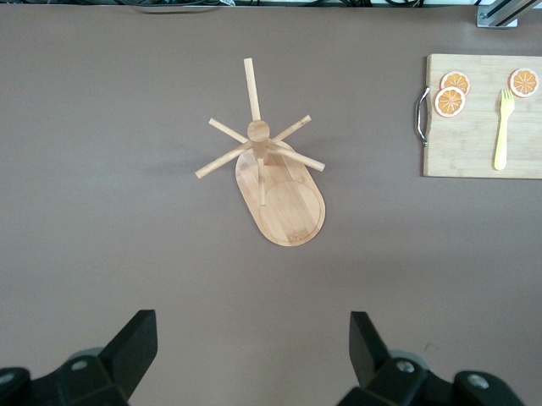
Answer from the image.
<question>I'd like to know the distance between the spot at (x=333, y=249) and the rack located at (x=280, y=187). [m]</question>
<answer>0.162 metres</answer>
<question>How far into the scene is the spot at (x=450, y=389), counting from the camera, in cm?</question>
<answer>10.1 centimetres</answer>
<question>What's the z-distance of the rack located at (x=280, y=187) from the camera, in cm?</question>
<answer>63.8 centimetres</answer>
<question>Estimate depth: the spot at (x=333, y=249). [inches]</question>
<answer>25.8 inches</answer>
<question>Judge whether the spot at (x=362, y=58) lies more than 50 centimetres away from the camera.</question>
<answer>yes</answer>
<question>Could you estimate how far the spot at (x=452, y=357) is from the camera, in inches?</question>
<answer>26.5 inches</answer>
